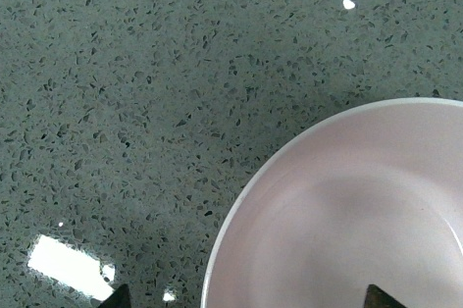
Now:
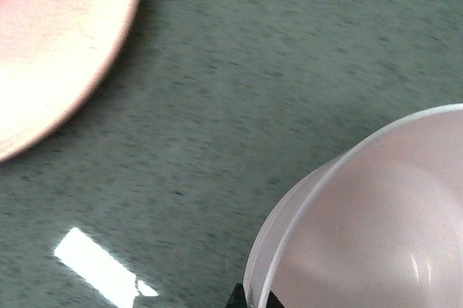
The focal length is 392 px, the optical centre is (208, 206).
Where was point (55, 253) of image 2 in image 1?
out of view
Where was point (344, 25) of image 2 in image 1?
out of view
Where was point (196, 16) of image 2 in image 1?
out of view
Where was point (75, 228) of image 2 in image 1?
out of view
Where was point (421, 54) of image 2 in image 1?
out of view
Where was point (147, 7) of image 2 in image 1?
out of view
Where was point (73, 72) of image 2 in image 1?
out of view
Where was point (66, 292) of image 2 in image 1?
out of view
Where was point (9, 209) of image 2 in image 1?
out of view
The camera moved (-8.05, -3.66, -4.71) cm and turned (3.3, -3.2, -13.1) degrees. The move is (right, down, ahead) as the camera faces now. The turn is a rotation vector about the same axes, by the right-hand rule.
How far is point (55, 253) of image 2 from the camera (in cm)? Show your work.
Same point in image 1: out of view, so can't triangulate
Depth ≈ 19.5 cm
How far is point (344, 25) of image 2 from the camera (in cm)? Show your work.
Same point in image 1: out of view, so can't triangulate
Depth ≈ 20.6 cm
